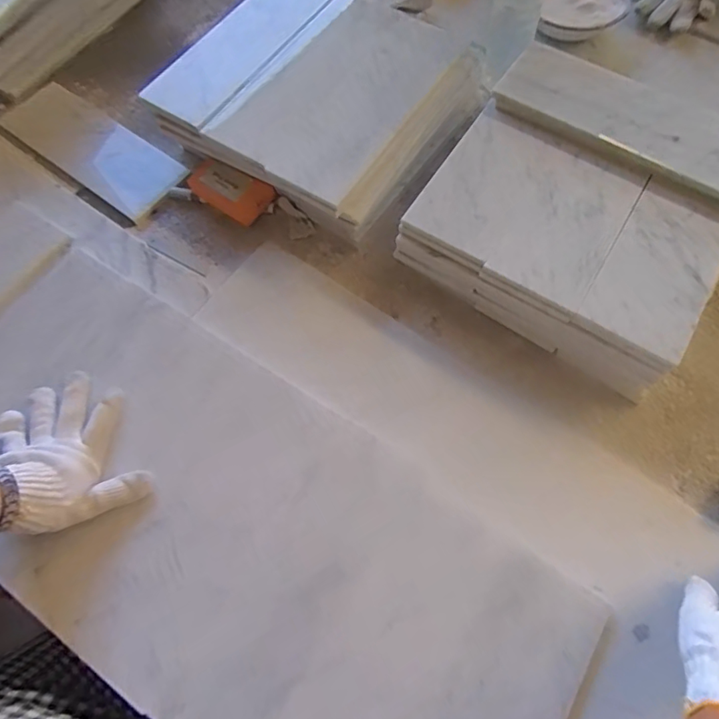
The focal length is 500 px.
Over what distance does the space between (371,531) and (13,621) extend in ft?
3.16

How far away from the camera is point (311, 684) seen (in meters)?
0.46

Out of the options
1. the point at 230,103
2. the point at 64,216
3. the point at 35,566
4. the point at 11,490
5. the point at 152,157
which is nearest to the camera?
the point at 11,490

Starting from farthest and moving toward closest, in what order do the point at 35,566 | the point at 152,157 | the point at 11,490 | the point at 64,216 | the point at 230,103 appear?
1. the point at 152,157
2. the point at 64,216
3. the point at 230,103
4. the point at 35,566
5. the point at 11,490

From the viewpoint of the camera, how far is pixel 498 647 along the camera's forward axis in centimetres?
45.0

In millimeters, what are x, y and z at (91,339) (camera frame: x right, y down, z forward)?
(-303, -25, 596)

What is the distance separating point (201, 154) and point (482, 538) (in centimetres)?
54.5

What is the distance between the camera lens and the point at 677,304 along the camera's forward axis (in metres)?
0.46

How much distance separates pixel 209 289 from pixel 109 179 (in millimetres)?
314

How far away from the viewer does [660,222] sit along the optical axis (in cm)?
48.9

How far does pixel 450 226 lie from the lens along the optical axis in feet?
1.68

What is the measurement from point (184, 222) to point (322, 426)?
339 millimetres

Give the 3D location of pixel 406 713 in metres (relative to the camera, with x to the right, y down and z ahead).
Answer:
(0.042, 0.299, 0.450)

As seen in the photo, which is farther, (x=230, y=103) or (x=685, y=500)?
(x=230, y=103)

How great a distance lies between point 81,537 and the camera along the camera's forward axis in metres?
0.53

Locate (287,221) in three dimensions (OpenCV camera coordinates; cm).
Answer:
(-9.0, -17.7, 63.8)

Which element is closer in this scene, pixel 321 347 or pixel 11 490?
pixel 11 490

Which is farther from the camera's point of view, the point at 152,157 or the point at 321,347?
the point at 152,157

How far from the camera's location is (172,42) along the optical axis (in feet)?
2.65

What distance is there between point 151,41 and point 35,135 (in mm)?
231

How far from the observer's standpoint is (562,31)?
65.8 centimetres

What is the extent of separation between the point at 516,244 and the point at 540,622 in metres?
0.35

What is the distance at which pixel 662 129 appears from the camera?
0.50m
